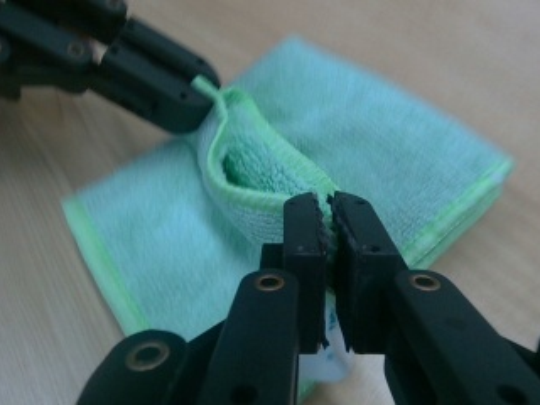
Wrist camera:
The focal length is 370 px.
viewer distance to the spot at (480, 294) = 127 mm
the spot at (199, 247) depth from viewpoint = 127 mm
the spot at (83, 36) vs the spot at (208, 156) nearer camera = the spot at (208, 156)
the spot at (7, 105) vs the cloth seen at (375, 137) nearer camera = the cloth seen at (375, 137)
